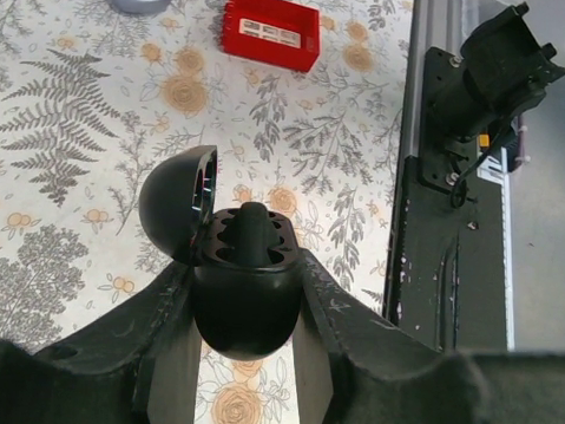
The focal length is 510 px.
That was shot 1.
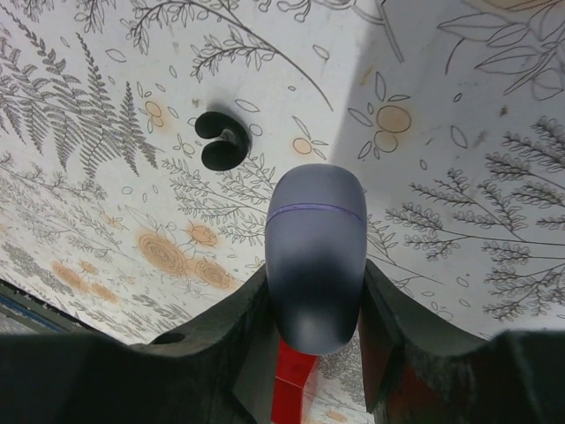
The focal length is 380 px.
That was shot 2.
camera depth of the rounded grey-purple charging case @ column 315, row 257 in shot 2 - 0.103 metres.
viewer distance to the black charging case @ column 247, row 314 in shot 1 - 0.103 metres.
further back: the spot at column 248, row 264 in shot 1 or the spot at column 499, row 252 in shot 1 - The spot at column 499, row 252 in shot 1.
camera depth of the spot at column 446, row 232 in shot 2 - 0.160 metres.
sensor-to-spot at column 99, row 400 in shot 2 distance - 0.033 metres.
